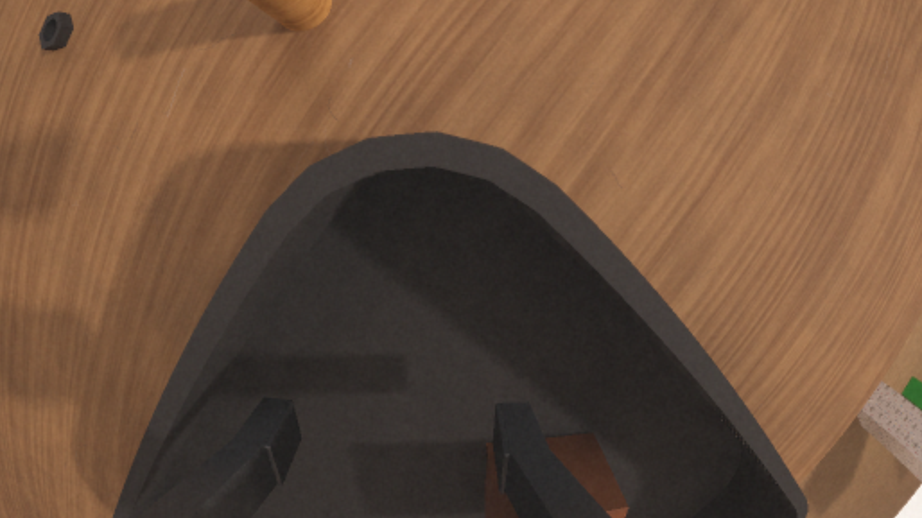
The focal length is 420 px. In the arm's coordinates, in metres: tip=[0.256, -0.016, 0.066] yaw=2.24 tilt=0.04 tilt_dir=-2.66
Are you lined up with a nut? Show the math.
Nut: pixel (61, 31)
Spot straight below the gripper: (401, 373)
Offset right in the image: about -0.147 m
Offset up in the image: about 0.152 m
Image right, in the arm's axes = (cos(yaw), sin(yaw)) = (cos(2.24), sin(2.24)) = (-0.620, 0.784)
Image up, in the arm's axes = (-sin(yaw), cos(yaw)) = (-0.784, -0.620)
Move = offset right * image right + offset up * image up = -0.147 * (-0.620, 0.784) + 0.152 * (-0.784, -0.620) = (-0.028, -0.209) m
Goal = tip + move = (0.256, -0.016) + (-0.028, -0.209) = (0.228, -0.225) m
Length of the move = sqrt((-0.028)^2 + (-0.209)^2) = 0.211 m
Lined up (within 0.02 m)? 0.211 >= 0.02, so no
